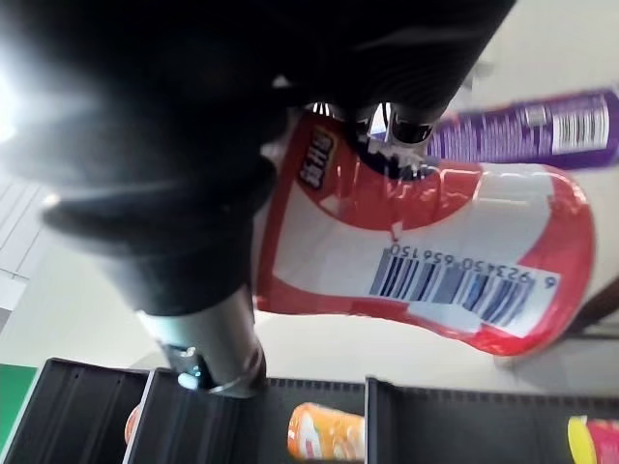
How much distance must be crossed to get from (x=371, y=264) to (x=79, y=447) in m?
0.77

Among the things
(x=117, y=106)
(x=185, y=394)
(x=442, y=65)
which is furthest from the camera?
(x=185, y=394)

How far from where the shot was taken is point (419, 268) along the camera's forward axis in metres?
0.09

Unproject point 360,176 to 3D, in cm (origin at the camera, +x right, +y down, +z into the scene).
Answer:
(1.8, -2.0, 8.8)

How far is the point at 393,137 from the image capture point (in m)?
0.12

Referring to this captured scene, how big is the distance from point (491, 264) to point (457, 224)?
0.61 inches

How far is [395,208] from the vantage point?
0.09 meters

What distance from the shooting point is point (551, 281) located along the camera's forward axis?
87 mm

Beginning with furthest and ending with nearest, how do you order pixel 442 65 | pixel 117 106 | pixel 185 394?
1. pixel 185 394
2. pixel 442 65
3. pixel 117 106

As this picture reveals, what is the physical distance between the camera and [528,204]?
0.278 ft

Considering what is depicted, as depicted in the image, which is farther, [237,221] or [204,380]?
[204,380]

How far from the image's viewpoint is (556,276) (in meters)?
0.09

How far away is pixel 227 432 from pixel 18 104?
2.591ft

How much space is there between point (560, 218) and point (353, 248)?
2.32 inches

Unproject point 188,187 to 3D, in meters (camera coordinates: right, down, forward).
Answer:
(-0.020, -0.010, 0.052)

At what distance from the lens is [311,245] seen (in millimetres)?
88

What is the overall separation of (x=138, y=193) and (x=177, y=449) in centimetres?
68.0

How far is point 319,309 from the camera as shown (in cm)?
9.4

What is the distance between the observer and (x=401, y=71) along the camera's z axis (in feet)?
0.24

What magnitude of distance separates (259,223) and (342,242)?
0.03 meters

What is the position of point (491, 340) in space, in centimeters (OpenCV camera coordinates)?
(6.4, 3.3, 9.8)

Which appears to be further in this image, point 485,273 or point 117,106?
point 485,273
